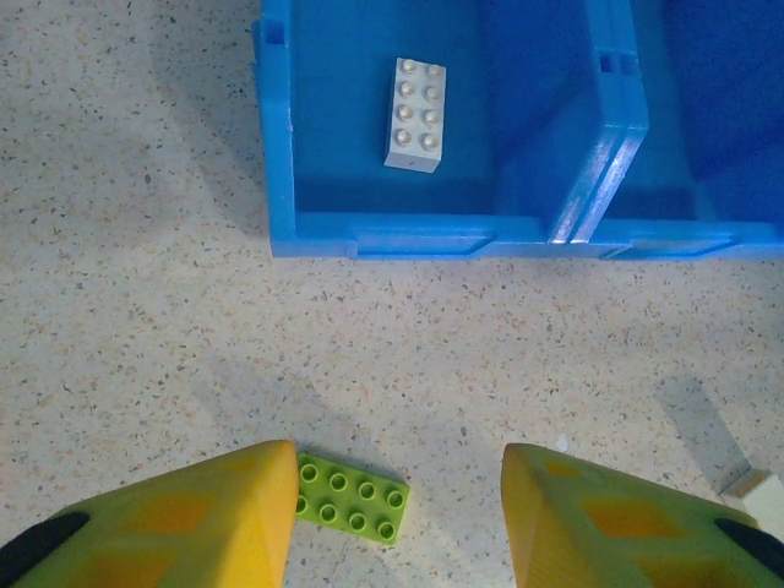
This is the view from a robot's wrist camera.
- gripper aperture needed for the white lego near (415, 96) (inches)?
- about 1.2 inches
- Estimate the true distance between the lime green lego near (353, 496) and the tray near (404, 233). (in inches)
- about 5.5 inches
- Given the lime green lego near (353, 496) and the white lego near (415, 96), return the one farther from the camera.
- the white lego
- Estimate the actual length of the white lego near (415, 96). (in inches)
- about 2.6 inches
